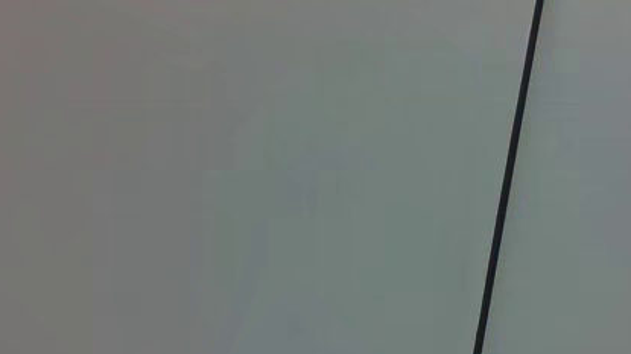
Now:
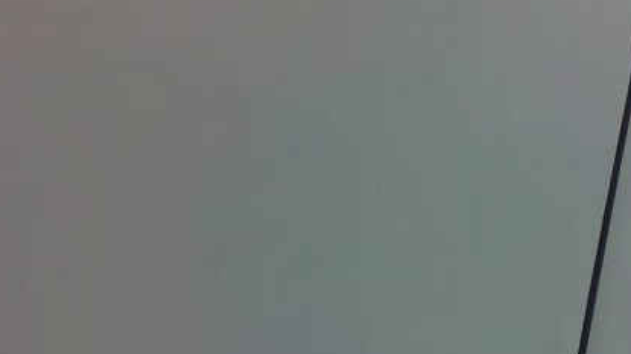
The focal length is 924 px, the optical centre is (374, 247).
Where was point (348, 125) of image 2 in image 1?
[238, 38]
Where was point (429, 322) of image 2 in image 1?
[329, 247]
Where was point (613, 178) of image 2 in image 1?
[521, 91]
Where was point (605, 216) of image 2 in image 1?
[513, 131]
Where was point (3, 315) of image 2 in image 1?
out of view
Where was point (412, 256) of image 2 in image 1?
[310, 177]
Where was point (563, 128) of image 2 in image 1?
[468, 38]
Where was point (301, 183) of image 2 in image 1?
[188, 101]
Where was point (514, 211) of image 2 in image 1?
[418, 128]
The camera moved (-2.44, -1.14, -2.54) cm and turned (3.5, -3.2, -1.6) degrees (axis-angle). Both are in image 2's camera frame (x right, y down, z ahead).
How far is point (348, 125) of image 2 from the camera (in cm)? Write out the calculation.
Same point in image 1: (238, 38)
Lens distortion: small
Without the rotation = (238, 38) rotated by (-3.5, 3.2, 1.6) degrees = (297, 95)
Shift in x = 297 - 348 = -51 px
Pixels from centre = 297 - 374 = -77 px
Depth = (focal length · move right - pixels from centre · move ahead) / shift = (924 · (-2.44) - (-77) · (-2.54)) / (-51) = (-2254.56 - 195.58) / (-51) = -2450.14 / (-51) = 48.0 cm
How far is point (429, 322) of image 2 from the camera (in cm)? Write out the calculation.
Same point in image 1: (329, 247)
Lens distortion: small
Without the rotation = (329, 247) rotated by (-3.5, 3.2, 1.6) degrees = (380, 303)
Shift in x = 380 - 429 = -49 px
Pixels from centre = 380 - 374 = 6 px
Depth = (focal length · move right - pixels from centre · move ahead) / shift = (924 · (-2.44) - 6 · (-2.54)) / (-49) = (-2254.56 - (-15.24)) / (-49) = -2239.32 / (-49) = 45.7 cm
